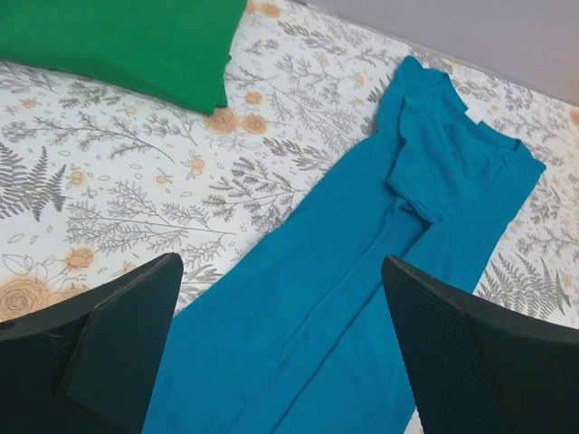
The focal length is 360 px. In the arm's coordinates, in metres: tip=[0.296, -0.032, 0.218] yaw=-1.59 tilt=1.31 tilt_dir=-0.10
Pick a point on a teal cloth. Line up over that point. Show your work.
Teal cloth: pixel (286, 348)
Spot straight below the gripper: (215, 324)
Gap right in the image ≈ 0.068 m
Gap up in the image ≈ -0.019 m
Image right, in the arm's axes = (cos(yaw), sin(yaw)) = (cos(-1.59), sin(-1.59)) = (-0.019, -1.000)
Image up, in the arm's axes = (-sin(yaw), cos(yaw)) = (1.000, -0.019)
Move = gap right × image right + gap up × image up = 0.068 × (-0.019, -1.000) + (-0.019) × (1.000, -0.019) = (-0.020, -0.068) m
Target = tip + move = (0.296, -0.032) + (-0.020, -0.068) = (0.276, -0.100) m
Distance to move = √((-0.020)² + (-0.068)²) = 0.071 m
Already lined up (within 0.02 m)? 0.071 ≥ 0.02, so no
